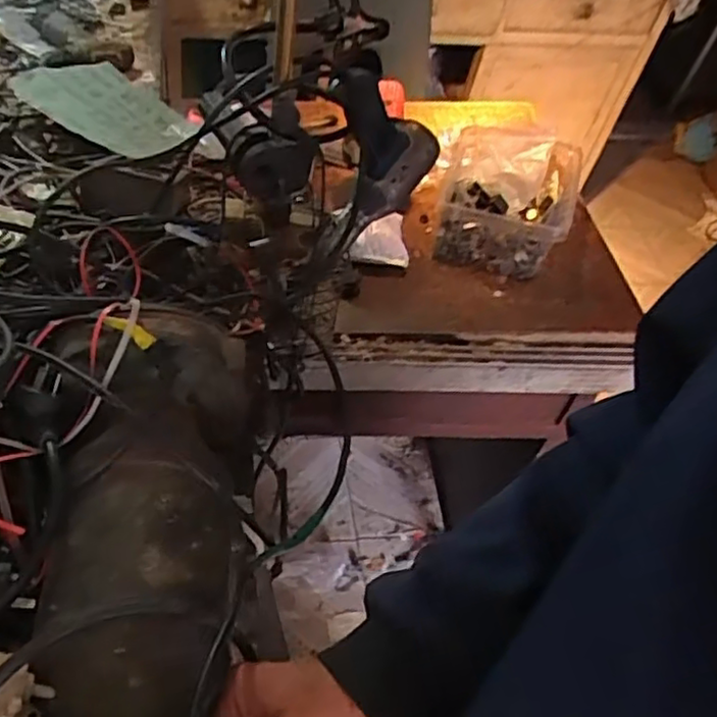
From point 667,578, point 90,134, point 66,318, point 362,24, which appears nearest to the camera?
point 667,578

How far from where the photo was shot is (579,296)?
39.11 inches

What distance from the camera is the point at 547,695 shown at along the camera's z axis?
296 millimetres

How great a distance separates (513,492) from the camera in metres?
0.425

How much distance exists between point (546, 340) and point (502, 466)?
1025 millimetres

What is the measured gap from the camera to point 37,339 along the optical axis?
49.5cm

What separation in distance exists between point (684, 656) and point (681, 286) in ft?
0.624

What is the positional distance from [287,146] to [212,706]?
51.7 centimetres

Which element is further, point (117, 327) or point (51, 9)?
point (51, 9)

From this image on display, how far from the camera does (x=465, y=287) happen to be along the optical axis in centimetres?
99.5

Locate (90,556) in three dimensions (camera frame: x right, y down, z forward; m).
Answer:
(-0.164, 0.120, 0.387)

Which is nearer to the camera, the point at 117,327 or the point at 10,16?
the point at 117,327

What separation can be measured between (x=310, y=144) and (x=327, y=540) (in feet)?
3.590

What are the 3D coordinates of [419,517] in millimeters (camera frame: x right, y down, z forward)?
(143, 395, 1692)

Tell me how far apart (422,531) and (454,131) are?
0.881 m

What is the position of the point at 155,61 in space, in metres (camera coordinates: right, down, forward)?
(-0.425, -0.604, 1.435)

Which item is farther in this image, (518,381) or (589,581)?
(518,381)

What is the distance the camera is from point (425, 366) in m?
0.887

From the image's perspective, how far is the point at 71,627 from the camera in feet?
1.092

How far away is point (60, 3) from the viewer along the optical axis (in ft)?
5.157

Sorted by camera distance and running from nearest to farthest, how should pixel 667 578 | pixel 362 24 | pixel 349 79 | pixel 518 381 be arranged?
pixel 667 578
pixel 349 79
pixel 362 24
pixel 518 381

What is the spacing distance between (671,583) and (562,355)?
67.9 cm

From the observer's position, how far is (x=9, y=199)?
0.863m
